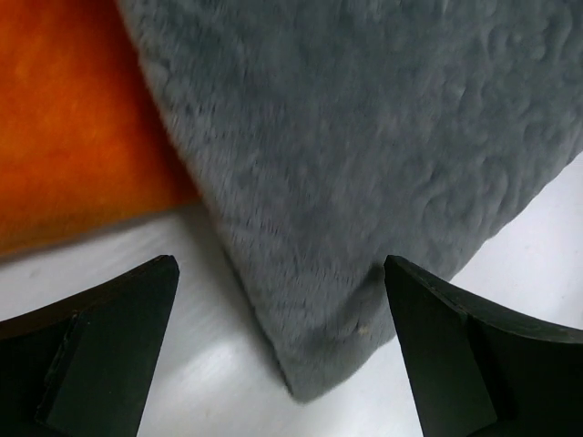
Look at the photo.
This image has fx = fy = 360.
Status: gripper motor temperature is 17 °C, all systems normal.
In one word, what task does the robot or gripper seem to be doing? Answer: Grasping
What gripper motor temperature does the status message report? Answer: 17 °C
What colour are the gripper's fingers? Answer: Black
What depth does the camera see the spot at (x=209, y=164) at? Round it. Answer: 4 in
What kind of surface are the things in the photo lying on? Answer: They are lying on a smooth, pale, slightly shiny surface.
